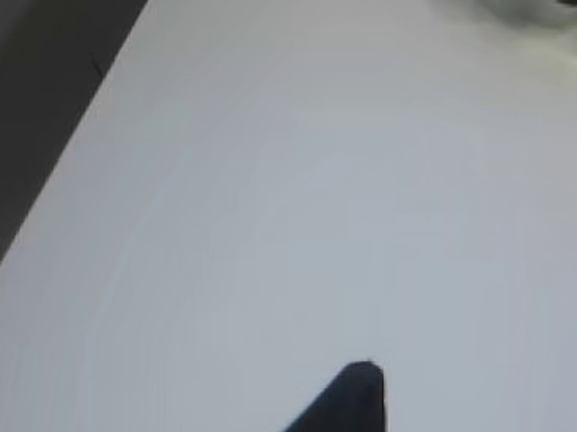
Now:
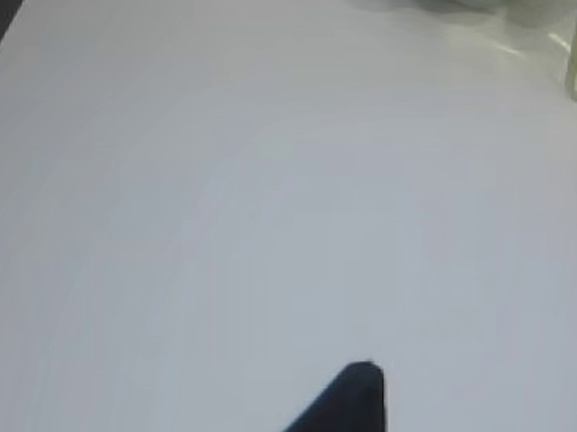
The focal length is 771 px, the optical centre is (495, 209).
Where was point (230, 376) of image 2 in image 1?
[322, 342]
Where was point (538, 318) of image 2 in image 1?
out of view
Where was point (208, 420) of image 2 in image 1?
[302, 378]
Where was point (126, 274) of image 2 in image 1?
[235, 247]
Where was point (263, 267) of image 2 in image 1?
[353, 249]
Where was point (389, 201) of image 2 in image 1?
[465, 198]
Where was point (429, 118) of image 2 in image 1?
[505, 125]
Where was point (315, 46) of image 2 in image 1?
[405, 54]
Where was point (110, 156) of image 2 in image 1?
[224, 143]
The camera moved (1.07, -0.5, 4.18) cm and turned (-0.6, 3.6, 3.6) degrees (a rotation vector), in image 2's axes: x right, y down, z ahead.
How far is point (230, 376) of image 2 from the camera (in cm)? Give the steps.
In image 1: (322, 342)
Lens distortion: small
With the camera's turn undone = (322, 342) rotated by (0.6, -3.6, -3.6) degrees = (279, 348)
Shift in x = 279 − 230 = 49 px
Pixels from centre = 279 − 495 = -216 px
Depth = (focal length × move right − pixels from centre × move ahead) ÷ shift = (771 × 1.07 − (-216) × 4.18) ÷ 49 = (824.97 − (-902.88)) ÷ 49 = 1727.85 ÷ 49 = 35.3 cm
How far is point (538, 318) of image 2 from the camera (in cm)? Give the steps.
In image 1: out of view, so can't triangulate
Depth by eye ≈ 38.1 cm
